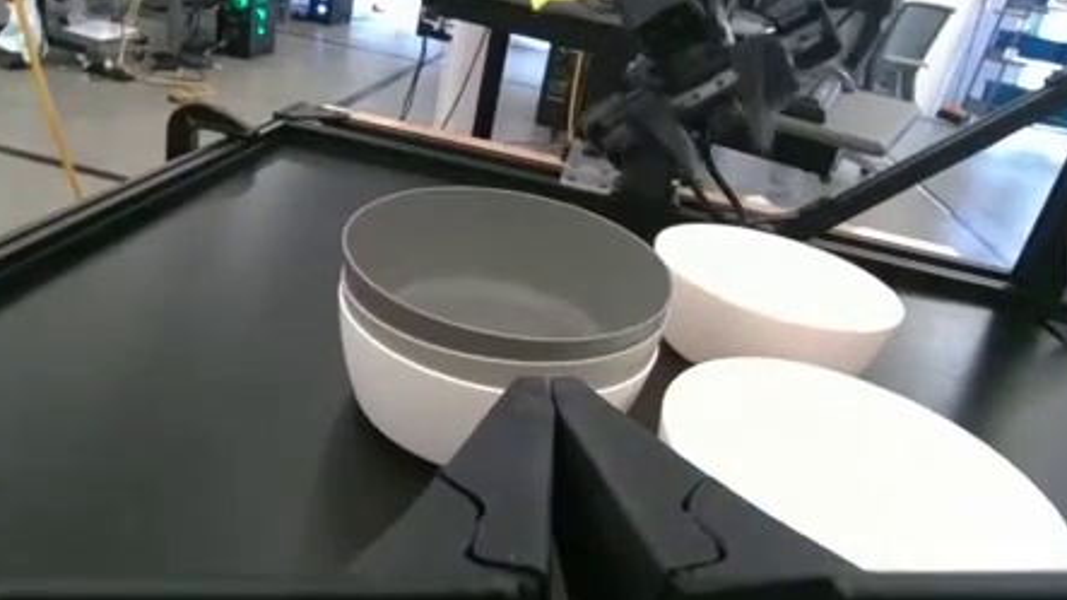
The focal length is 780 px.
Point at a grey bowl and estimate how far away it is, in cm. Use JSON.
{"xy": [502, 280], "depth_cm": 45.6}
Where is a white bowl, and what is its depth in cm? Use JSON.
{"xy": [422, 384], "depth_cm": 34.3}
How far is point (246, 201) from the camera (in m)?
0.620
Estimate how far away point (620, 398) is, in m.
0.362
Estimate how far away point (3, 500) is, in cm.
30.2
